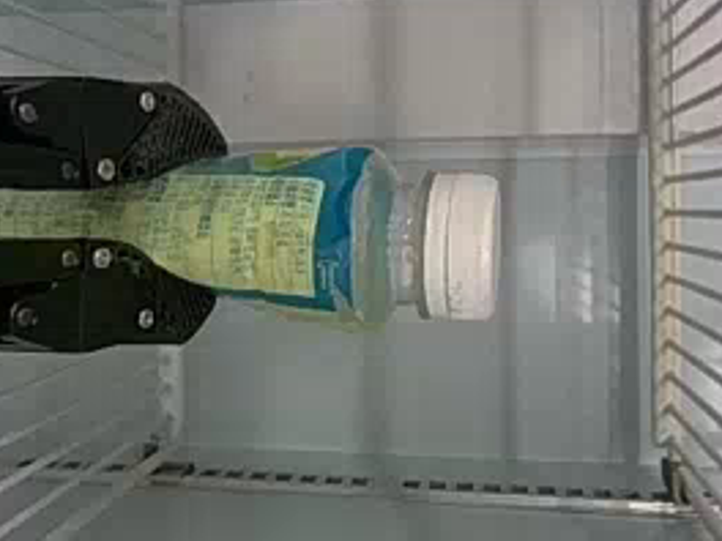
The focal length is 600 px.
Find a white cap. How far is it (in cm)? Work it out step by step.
Position in the image: (463, 211)
Edge pixels: (462, 173), (462, 318)
Size in pixels = 318 - 173 = 145 px
True size ≈ 3.8 cm
Depth = focal length · true size / size in pixels = 600 · 3.8 / 145 = 15.7 cm
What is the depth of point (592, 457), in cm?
35.0
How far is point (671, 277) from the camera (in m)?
0.304
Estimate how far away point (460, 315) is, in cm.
15.8
